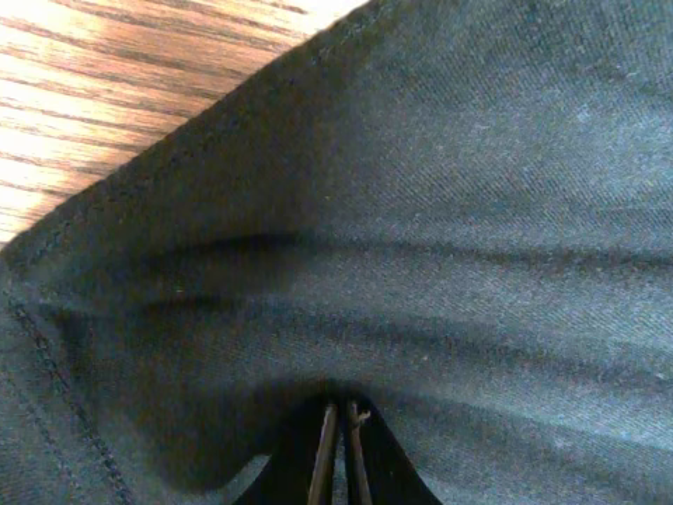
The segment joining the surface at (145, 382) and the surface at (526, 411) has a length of 8 centimeters.
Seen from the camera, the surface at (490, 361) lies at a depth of 10 centimeters.
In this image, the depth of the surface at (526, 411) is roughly 10 centimeters.
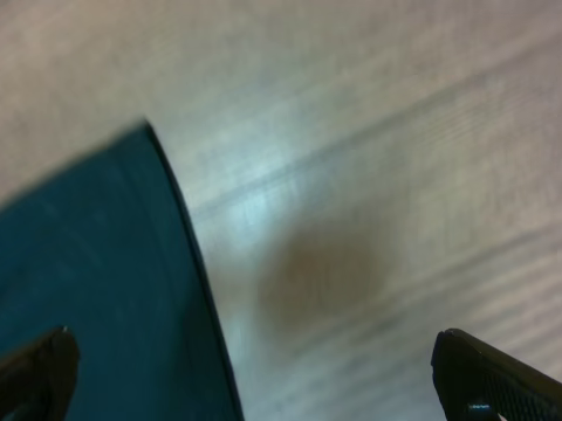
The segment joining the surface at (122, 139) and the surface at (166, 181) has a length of 4 centimeters.
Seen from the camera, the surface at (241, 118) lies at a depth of 21 centimeters.
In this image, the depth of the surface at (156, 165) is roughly 21 centimeters.
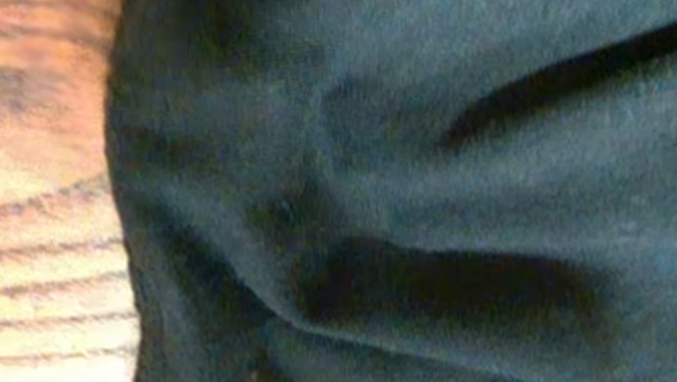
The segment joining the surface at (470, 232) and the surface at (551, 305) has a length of 2 centimeters.
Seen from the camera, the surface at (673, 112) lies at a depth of 10 centimeters.
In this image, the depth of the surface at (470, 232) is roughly 12 centimeters.
